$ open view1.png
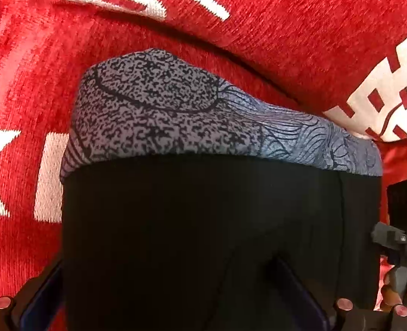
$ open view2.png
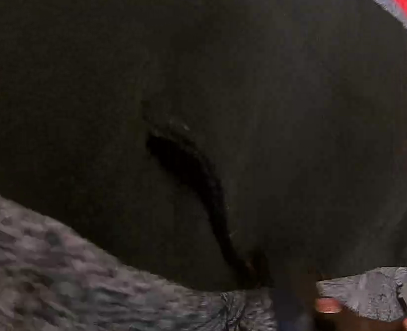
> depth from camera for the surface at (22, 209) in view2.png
7.3 centimeters.
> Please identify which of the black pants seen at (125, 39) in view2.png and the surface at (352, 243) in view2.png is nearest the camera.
The black pants seen at (125, 39) in view2.png.
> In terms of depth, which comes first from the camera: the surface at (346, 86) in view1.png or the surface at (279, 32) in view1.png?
The surface at (279, 32) in view1.png.
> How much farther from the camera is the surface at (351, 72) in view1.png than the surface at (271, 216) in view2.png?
7.3 centimeters.
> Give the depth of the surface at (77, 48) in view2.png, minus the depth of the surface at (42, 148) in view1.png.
-2.8 centimeters.
